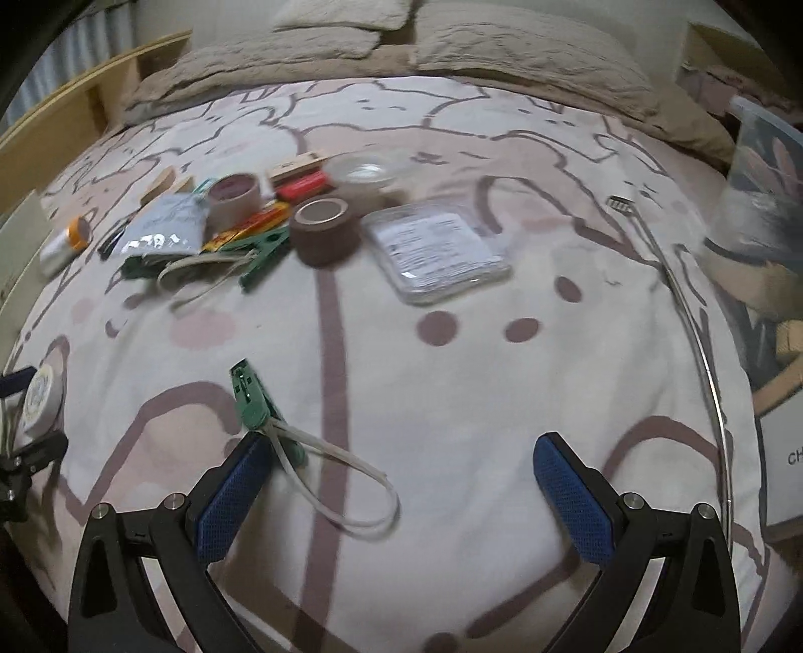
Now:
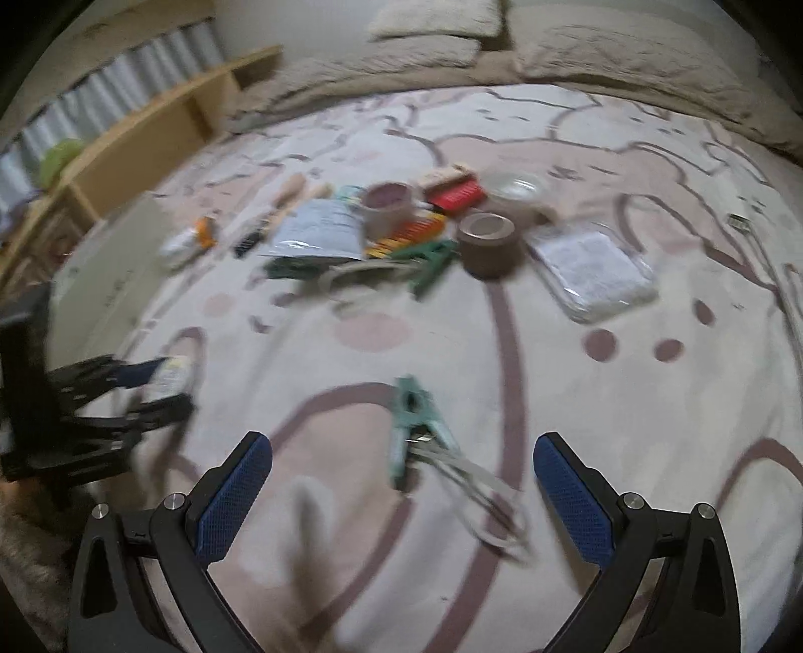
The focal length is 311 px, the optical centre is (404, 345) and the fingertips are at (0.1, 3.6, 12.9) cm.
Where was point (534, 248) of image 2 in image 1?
[371, 232]
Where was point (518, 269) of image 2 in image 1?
[354, 255]
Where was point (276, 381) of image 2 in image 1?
[122, 388]
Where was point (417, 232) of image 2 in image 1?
[258, 223]
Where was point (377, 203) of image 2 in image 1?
[223, 195]
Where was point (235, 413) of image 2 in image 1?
[91, 424]
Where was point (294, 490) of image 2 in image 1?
[138, 496]
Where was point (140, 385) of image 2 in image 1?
[11, 395]
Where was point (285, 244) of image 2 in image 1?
[135, 242]
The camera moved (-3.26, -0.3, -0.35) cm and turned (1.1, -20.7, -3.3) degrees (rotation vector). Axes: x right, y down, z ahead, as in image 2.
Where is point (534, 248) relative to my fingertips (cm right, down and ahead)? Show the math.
In image 1: (371, 232)
Lens distortion: too large to triangulate
Estimated depth: about 17.7 cm
Right of the camera: about 8.2 cm
Down from the camera: about -6.1 cm
Offset = (right, down, depth) - fingertips = (8.2, -6.1, 17.7) - (0.1, 3.6, 12.9) = (8.1, -9.7, 4.8) cm
Between the fingers? no
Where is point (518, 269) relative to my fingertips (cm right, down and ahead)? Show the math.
In image 1: (354, 255)
Lens distortion: too large to triangulate
Estimated depth: about 17.8 cm
Right of the camera: about 7.0 cm
Down from the camera: about -4.7 cm
Offset = (right, down, depth) - fingertips = (7.0, -4.7, 17.8) - (0.1, 3.6, 12.9) = (6.9, -8.3, 4.9) cm
Between the fingers? no
